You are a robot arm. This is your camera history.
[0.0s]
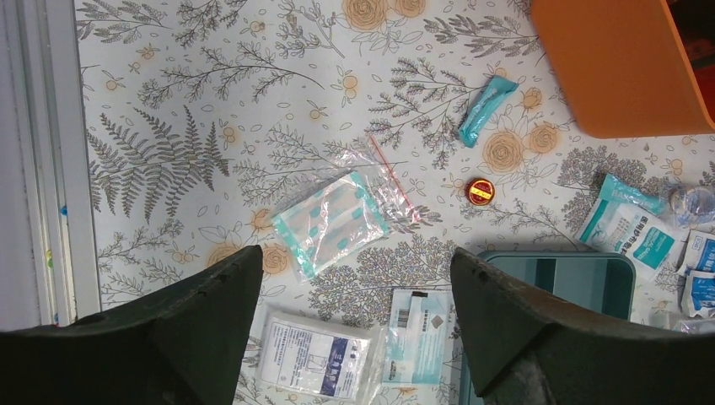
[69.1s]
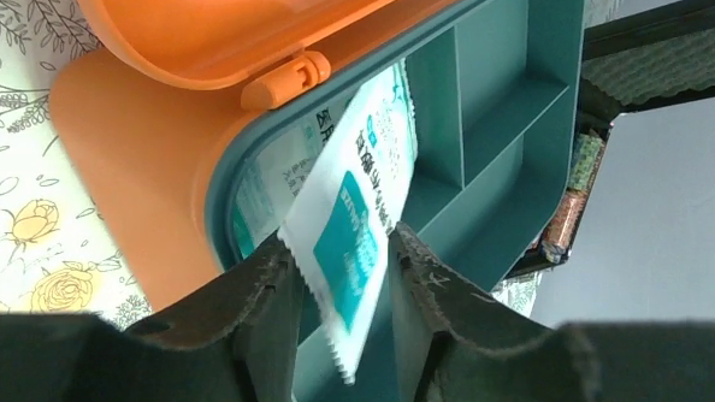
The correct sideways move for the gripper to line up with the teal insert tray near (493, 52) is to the right.
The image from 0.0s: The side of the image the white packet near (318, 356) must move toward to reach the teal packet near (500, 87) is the right.
